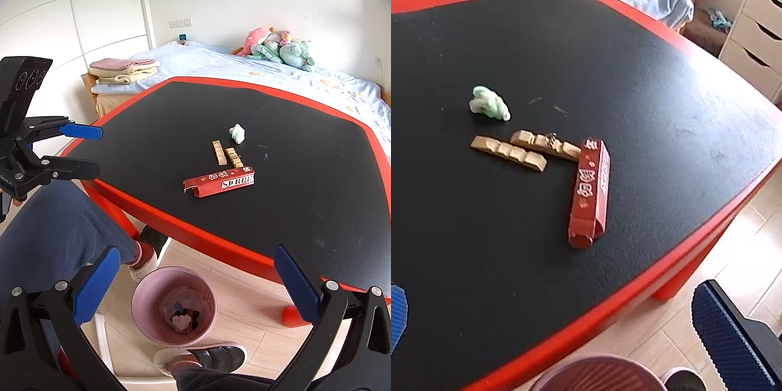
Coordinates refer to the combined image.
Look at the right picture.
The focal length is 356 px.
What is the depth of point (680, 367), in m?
0.609
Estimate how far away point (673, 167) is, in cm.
29.1
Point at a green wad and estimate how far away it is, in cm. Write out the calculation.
Pixel: (489, 103)
Endpoints: (472, 97), (508, 110)
Size in the image = √((508 - 472)² + (110 - 97)²) = 38 px
True size ≈ 3.2 cm
Depth = focal length × true size / size in the image = 356 × 3.2 / 38 = 30.0 cm
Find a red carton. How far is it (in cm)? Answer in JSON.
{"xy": [589, 193], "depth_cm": 23.9}
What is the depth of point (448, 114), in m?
0.291
